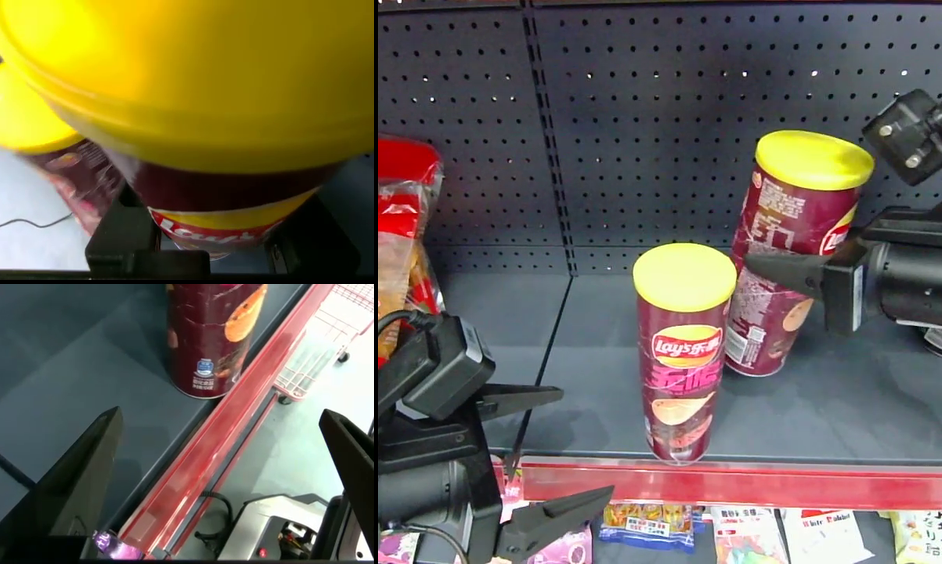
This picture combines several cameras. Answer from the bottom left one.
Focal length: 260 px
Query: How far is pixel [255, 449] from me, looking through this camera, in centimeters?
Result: About 120.1 centimeters.
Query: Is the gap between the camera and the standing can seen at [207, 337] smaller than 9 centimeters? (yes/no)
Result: No.
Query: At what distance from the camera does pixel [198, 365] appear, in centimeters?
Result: About 18.9 centimeters.
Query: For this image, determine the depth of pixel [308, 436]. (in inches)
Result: About 49.4 inches.
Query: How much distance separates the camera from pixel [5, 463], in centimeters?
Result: About 19.7 centimeters.
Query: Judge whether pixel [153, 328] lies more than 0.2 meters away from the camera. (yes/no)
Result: Yes.
